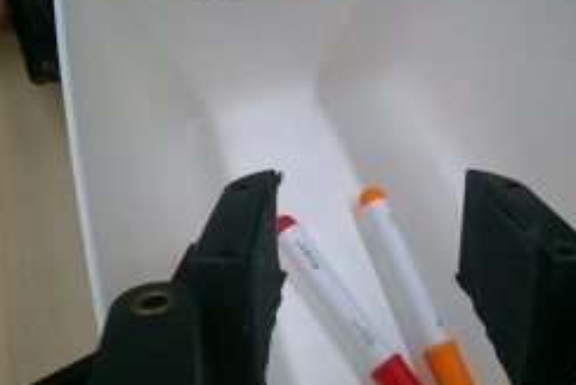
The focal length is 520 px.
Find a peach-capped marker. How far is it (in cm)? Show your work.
Position in the image: (430, 343)
Edge pixels: (402, 329), (436, 312)
Size in the image = √((436 − 402)² + (329 − 312)²) = 38 px
Actual size ≈ 1.8 cm
Depth = focal length × actual size / size in the image = 520 × 1.8 / 38 = 24.6 cm
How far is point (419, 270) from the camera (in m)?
0.273
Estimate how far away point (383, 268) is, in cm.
26.4
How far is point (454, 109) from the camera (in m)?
0.298
